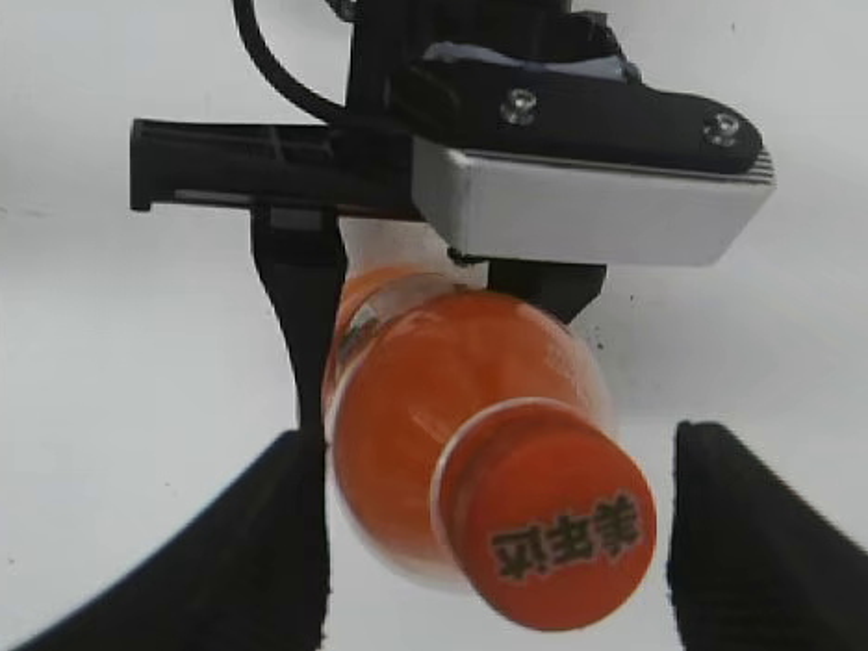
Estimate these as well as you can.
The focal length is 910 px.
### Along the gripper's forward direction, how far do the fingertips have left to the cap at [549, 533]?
The cap at [549, 533]: 2.5 centimetres.

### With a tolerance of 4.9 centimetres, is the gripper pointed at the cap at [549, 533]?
Yes

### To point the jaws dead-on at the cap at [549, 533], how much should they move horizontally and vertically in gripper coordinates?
The gripper should go 0.8 centimetres right and 2.7 centimetres down.

